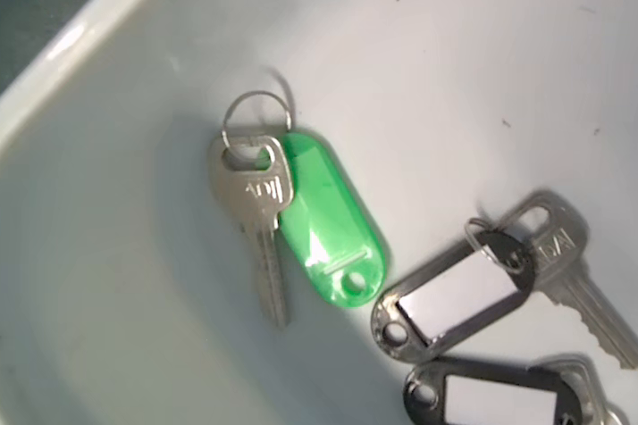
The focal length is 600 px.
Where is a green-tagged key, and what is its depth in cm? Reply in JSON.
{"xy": [326, 232], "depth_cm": 16.1}
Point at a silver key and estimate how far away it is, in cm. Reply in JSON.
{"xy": [255, 195], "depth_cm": 16.0}
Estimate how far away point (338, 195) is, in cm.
15.9
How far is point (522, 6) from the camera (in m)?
0.147
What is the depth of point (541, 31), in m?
0.148
